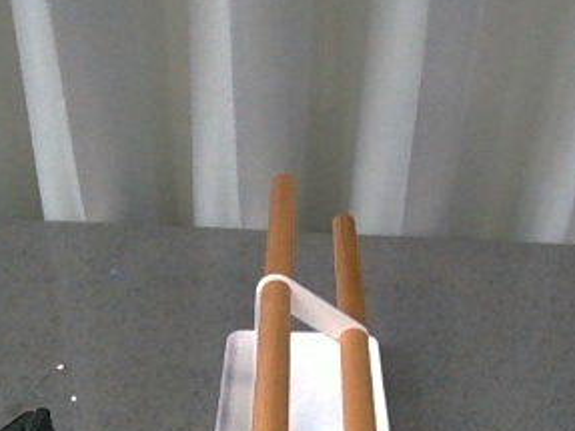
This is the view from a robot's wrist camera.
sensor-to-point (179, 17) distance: 0.671 m
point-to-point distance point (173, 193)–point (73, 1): 0.204 m
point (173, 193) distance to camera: 0.767 m
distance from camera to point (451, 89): 0.666 m
